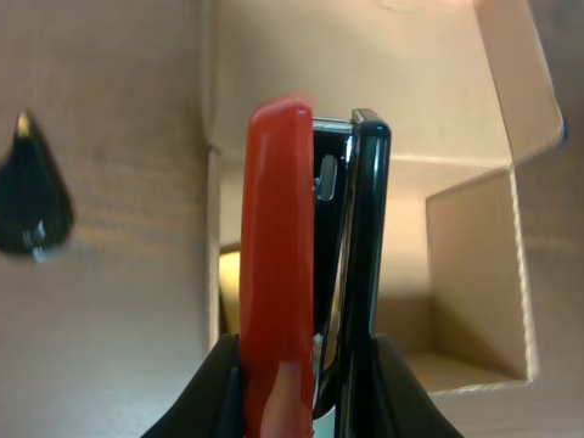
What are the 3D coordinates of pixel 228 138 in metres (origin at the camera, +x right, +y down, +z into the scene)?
(-0.034, -0.043, 0.211)

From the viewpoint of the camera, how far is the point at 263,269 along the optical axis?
0.074 m

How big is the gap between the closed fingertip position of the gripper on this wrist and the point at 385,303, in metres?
0.238

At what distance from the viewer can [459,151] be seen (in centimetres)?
24.3

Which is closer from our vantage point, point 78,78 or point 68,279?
point 68,279

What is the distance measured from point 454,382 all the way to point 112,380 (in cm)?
22.2

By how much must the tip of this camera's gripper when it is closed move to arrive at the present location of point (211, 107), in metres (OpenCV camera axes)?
(-0.044, -0.093, 0.115)

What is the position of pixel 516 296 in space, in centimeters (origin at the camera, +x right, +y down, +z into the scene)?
(14.0, 4.8, 24.0)

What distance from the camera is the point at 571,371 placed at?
1.158 ft

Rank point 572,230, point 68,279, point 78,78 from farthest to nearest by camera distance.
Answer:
point 572,230, point 78,78, point 68,279

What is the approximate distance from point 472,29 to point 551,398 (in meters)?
0.321

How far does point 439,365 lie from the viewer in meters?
0.280

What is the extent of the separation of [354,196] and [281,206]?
0.016 metres

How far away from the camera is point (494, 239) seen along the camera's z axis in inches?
10.32

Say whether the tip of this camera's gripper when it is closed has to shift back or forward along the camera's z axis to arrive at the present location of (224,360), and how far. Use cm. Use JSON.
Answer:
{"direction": "back", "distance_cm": 1.7}

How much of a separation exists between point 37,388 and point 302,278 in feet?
0.880

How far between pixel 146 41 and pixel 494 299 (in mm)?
318

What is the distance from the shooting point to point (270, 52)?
0.229 metres

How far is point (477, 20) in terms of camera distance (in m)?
0.280

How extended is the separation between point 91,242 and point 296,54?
0.188 meters

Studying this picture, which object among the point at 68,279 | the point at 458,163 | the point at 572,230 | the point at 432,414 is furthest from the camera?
the point at 572,230

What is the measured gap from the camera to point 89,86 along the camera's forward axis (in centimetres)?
29.4

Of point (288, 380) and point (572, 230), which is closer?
point (288, 380)

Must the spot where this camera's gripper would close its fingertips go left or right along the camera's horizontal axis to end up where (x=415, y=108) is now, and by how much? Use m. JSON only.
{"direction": "right", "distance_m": 0.075}

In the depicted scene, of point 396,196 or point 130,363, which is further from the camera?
point 396,196

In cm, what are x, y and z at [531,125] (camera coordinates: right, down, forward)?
(14.9, -5.8, 24.1)

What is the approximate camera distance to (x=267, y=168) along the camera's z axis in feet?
0.244
